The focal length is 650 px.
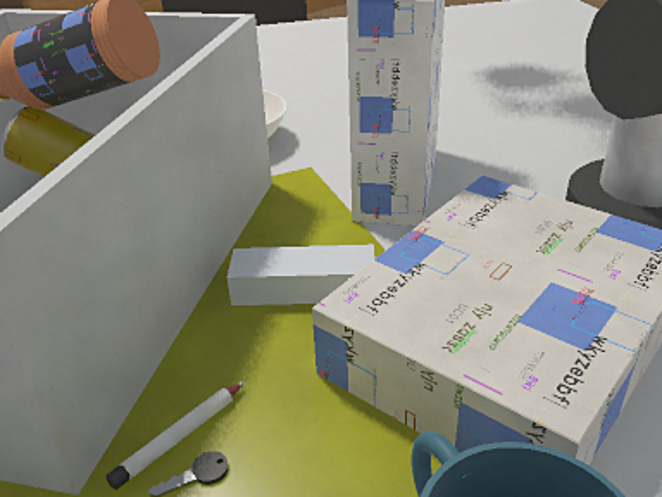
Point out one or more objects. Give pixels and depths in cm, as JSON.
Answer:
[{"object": "pen", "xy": [171, 437], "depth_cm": 39.3}, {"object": "block", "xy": [293, 273], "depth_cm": 49.7}, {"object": "bottle", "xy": [73, 56], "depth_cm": 49.8}, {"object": "box", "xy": [507, 320], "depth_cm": 39.6}]

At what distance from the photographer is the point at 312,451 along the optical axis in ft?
1.287

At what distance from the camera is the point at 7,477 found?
1.244 feet

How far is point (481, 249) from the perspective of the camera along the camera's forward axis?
0.459 meters

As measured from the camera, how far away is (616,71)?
503 mm

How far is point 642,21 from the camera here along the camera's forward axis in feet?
1.539

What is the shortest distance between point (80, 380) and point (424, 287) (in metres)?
0.218

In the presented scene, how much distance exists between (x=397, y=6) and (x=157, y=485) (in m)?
0.372

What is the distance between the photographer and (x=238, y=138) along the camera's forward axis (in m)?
0.571

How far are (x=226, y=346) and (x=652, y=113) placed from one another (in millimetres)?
359

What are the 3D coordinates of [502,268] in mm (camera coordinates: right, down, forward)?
(116, 13, 439)

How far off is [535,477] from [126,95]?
1.733ft

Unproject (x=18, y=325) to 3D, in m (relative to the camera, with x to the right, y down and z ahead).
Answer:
(-0.150, 0.037, 0.309)

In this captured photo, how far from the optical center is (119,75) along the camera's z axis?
1.663 ft

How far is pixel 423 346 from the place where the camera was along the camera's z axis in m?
0.380
